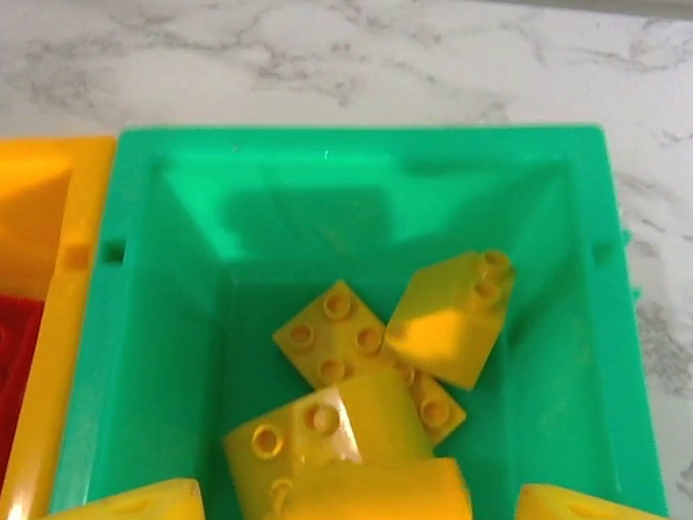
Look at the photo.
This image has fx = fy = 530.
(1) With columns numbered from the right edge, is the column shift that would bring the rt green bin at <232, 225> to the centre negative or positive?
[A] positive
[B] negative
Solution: [B] negative
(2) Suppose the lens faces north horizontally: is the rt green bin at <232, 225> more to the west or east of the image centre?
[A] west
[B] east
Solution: [A] west
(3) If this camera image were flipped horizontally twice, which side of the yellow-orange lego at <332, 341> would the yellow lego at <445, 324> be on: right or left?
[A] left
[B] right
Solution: [B] right
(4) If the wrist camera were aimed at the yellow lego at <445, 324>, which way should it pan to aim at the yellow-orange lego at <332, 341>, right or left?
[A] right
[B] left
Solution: [B] left
